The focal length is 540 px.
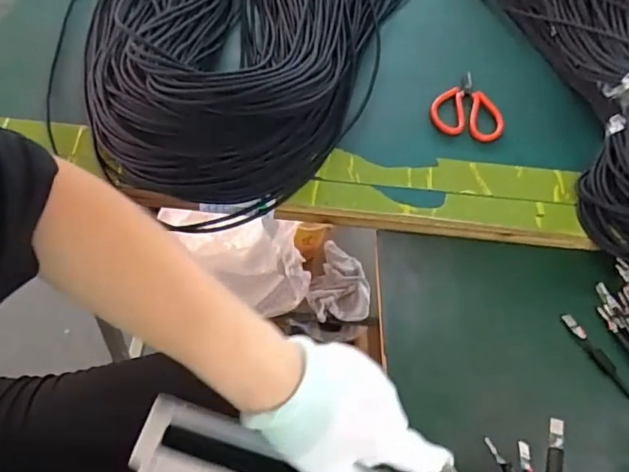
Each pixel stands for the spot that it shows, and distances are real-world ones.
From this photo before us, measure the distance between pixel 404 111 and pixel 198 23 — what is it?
0.856ft

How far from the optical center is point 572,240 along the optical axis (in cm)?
53.1

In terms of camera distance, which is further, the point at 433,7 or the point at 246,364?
the point at 433,7

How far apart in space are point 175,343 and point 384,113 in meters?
0.405

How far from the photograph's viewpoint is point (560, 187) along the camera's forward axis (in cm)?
55.9

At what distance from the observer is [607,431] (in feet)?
1.390

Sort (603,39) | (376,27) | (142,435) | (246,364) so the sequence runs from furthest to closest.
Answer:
(376,27), (603,39), (142,435), (246,364)

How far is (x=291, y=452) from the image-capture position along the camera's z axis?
325 mm

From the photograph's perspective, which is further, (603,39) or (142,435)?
(603,39)

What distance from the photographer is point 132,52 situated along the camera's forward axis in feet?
1.607

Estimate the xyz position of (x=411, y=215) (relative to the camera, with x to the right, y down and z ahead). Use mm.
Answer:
(89, -20, 515)

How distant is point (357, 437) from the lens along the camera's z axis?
330 millimetres

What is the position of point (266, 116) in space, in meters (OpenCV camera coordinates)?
(-0.042, -0.103, 0.458)

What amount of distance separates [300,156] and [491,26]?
15.27 inches

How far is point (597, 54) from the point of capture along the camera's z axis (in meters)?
0.626

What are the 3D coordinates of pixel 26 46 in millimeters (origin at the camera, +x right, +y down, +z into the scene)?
(-356, -235, 634)

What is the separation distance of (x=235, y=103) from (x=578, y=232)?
0.342 metres

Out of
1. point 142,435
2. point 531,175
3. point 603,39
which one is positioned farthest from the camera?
point 603,39

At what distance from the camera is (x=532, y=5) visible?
74.8 centimetres

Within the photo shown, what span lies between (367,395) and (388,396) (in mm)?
17

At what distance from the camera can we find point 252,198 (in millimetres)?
494

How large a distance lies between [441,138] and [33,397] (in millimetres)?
478

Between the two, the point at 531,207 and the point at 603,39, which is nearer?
the point at 531,207
